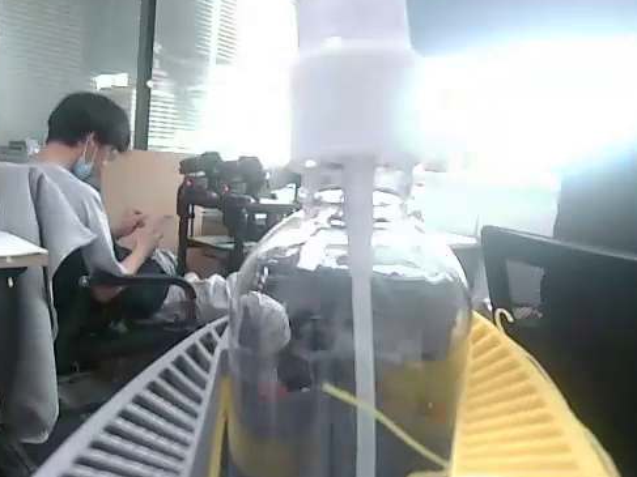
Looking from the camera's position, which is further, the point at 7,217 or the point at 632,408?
the point at 7,217

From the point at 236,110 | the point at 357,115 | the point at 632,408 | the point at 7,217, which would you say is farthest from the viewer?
the point at 236,110

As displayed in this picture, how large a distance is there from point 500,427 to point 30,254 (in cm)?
151.6

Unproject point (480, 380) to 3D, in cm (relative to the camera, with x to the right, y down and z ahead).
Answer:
(2.8, 2.5, 10.5)

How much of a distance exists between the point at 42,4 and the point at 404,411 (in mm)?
3504

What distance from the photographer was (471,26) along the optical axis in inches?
102.66

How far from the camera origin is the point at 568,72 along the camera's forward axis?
2.35 meters

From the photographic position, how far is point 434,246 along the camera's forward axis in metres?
0.11

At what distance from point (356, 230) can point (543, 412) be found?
0.136 feet

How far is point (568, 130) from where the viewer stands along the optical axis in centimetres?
228.9

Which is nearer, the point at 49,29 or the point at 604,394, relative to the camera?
the point at 604,394

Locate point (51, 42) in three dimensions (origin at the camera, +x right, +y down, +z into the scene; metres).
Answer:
(-1.379, -1.015, 3.085)

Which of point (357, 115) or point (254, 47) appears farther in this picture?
point (254, 47)

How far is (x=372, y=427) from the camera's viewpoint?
3.91 inches

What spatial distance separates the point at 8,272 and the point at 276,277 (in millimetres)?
1568

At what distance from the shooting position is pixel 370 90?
0.10m

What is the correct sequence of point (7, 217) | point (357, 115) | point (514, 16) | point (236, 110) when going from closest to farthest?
1. point (357, 115)
2. point (7, 217)
3. point (514, 16)
4. point (236, 110)

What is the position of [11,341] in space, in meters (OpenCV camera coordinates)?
(-0.766, 0.257, 1.502)

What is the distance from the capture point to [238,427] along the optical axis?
10.8 centimetres

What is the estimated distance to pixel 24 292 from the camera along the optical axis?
1.49 metres

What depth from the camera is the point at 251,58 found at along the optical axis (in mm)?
3863

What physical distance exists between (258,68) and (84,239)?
2444 mm

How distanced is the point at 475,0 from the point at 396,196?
9.112 ft
